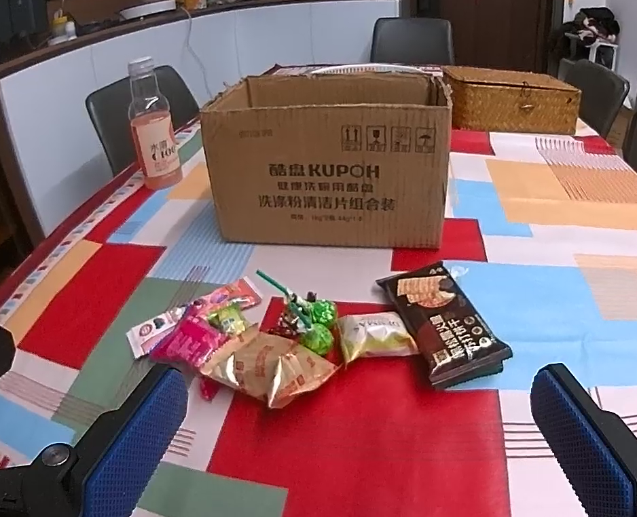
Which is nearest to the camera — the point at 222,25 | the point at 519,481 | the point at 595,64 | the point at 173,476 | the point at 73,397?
the point at 519,481

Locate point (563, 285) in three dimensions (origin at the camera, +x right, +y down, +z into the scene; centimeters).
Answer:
(23.1, 2.8, 34.8)

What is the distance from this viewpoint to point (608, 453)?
63 mm

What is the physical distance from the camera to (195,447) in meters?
0.255

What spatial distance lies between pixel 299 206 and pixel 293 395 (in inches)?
7.80

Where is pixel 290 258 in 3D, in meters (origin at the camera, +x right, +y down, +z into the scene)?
(-0.028, 0.000, 0.421)

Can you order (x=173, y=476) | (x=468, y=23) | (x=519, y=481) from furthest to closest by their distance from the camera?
(x=468, y=23)
(x=173, y=476)
(x=519, y=481)

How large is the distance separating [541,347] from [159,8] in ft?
5.711

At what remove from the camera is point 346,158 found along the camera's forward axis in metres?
0.363

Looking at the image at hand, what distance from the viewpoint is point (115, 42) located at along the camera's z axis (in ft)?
3.826

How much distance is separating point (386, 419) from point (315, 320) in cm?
9.6

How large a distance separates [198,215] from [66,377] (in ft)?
0.875

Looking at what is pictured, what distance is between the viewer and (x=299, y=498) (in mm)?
221

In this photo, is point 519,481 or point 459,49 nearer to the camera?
point 519,481

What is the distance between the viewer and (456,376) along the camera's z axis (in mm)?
268

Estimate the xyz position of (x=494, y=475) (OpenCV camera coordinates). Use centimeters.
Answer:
(10.4, 13.5, 21.5)

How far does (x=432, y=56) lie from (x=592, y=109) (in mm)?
1084

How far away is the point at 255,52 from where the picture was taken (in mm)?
2096

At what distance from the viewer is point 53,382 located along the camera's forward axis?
0.301m

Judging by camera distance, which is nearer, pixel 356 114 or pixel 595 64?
pixel 356 114

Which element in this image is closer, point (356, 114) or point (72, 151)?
point (356, 114)

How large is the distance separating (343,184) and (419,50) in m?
1.640

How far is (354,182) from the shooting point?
0.376 meters
